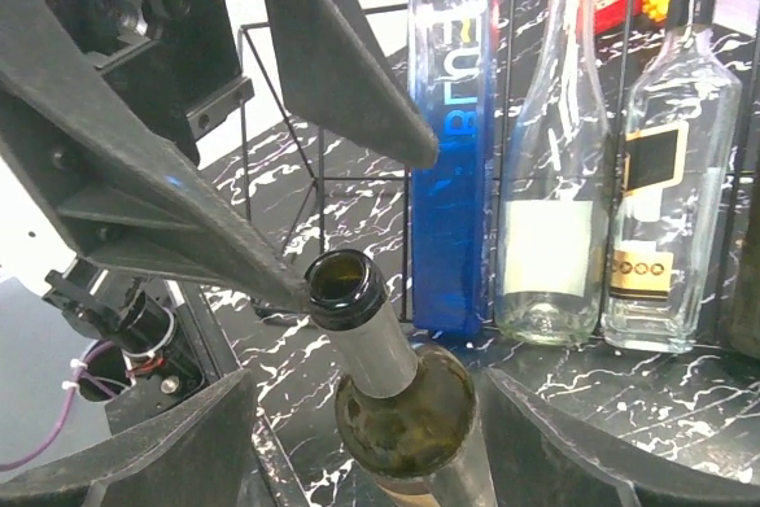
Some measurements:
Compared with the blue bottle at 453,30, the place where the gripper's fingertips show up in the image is lower.
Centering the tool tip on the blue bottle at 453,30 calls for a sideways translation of 0.060 m right.
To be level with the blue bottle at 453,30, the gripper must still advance 0.312 m.
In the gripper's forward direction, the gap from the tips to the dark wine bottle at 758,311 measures 0.151 m.
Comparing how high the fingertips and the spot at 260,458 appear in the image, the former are higher.
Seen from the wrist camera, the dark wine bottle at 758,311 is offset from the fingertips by 0.275 m right.
